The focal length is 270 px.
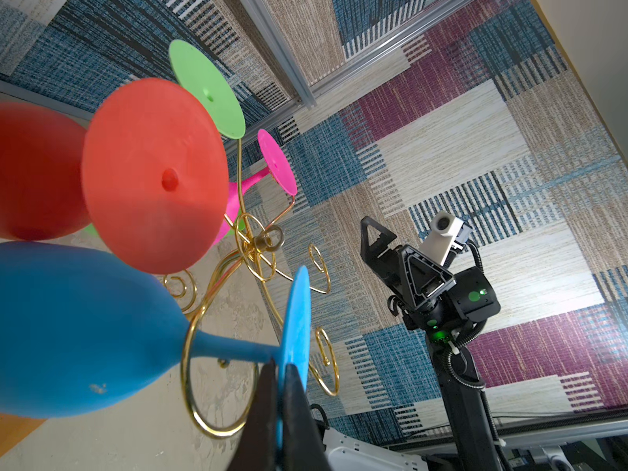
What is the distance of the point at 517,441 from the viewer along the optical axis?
0.753m

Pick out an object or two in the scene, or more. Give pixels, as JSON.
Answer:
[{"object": "gold scroll ring", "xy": [188, 338]}]

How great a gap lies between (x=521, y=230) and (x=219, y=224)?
82.1 centimetres

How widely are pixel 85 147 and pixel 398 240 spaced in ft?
2.590

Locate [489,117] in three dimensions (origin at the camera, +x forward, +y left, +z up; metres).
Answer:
(0.731, -0.441, 0.282)

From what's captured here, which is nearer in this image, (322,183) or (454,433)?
(454,433)

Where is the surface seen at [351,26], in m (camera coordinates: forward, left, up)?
(0.645, -0.087, 0.473)

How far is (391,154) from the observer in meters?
0.792

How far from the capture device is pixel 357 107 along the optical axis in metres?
0.808

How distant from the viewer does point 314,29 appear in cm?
59.6

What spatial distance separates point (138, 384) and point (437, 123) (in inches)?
33.13

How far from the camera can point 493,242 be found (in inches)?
29.44

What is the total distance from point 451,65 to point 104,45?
2.642 feet

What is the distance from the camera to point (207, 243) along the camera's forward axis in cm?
12.2

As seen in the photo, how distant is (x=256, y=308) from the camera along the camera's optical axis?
2.584 feet

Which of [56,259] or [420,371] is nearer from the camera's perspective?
[56,259]

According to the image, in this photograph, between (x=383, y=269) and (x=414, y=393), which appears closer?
(x=383, y=269)

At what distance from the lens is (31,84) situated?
390 mm
